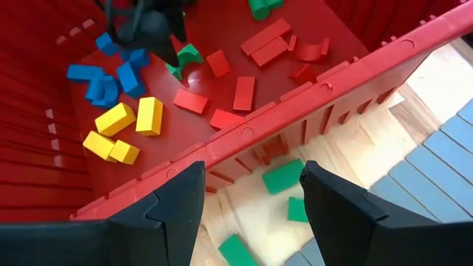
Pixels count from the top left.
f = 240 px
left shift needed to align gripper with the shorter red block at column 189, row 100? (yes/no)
yes
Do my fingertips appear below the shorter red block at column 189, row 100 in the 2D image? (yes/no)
yes
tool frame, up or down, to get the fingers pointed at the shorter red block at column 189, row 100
down
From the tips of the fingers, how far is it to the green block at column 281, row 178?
25.2 cm
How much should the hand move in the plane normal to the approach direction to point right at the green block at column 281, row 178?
right 5.7 cm; down 13.2 cm
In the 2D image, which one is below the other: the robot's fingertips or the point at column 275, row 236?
the point at column 275, row 236
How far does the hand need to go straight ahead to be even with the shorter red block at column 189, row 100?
31.3 cm
